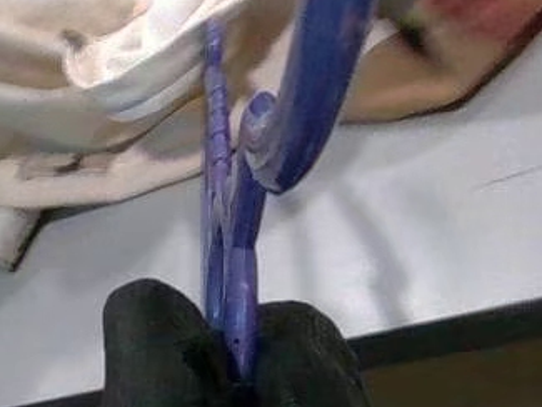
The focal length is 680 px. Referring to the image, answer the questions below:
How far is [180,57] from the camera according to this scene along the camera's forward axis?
25.2cm

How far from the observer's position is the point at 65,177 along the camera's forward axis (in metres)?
0.307

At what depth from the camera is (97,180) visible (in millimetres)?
303

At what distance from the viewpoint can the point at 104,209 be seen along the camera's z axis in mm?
307

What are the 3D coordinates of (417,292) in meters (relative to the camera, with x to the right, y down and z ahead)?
(0.040, 0.025, 0.192)

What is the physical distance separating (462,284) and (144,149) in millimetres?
162

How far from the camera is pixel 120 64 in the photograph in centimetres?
26.0

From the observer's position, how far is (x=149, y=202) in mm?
289

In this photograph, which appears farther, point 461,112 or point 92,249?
point 92,249

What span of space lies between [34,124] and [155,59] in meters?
0.066

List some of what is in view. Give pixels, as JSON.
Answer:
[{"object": "purple plastic hanger", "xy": [332, 7]}]

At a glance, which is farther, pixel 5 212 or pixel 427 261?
pixel 5 212

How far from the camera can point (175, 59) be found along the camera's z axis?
0.827ft

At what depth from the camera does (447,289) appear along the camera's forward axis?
18.7 cm

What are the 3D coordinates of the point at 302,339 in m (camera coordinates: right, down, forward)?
(0.004, 0.016, 0.080)

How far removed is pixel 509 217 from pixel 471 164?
2.5 cm

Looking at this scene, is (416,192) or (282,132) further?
(416,192)

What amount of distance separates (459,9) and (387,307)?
0.312ft
